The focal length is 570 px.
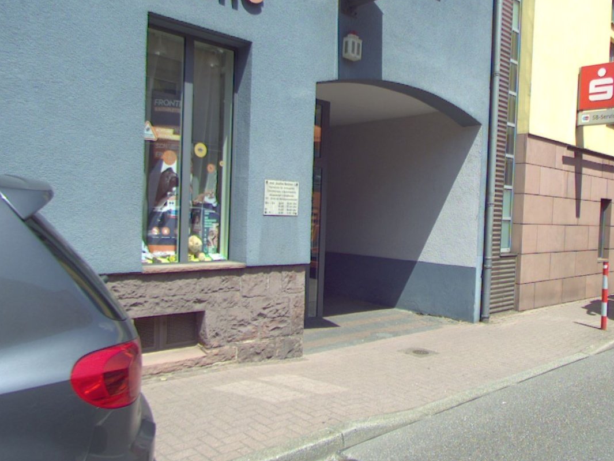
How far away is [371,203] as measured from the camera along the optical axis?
10188 mm

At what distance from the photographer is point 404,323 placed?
8.24 m

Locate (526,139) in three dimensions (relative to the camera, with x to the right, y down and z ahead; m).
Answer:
(3.74, -1.48, 9.48)

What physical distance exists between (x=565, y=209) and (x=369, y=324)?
5.03m

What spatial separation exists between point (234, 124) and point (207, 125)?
1.48 ft

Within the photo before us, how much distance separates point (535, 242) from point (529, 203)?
687 mm

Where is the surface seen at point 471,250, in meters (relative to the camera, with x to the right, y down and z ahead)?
(2.53, 0.29, 8.60)

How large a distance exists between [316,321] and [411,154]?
128 inches

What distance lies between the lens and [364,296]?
10.3 m

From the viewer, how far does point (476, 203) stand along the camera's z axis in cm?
855

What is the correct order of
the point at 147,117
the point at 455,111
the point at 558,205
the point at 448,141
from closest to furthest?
the point at 147,117, the point at 455,111, the point at 448,141, the point at 558,205

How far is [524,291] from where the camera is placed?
31.6ft

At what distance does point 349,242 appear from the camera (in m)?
10.7

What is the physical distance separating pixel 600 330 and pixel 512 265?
1.84 meters

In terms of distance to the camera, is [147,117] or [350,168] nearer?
[147,117]

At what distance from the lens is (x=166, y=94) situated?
5.66 m

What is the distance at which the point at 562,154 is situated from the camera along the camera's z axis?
1036 centimetres

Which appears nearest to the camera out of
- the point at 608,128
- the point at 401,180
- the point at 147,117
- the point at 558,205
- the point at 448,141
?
the point at 147,117

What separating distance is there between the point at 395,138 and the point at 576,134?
3820 mm

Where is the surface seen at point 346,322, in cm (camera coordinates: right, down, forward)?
(56, 126, 813)

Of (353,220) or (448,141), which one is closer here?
(448,141)

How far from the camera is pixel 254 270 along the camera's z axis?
5.84 metres

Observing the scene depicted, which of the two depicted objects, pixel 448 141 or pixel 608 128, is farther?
pixel 608 128
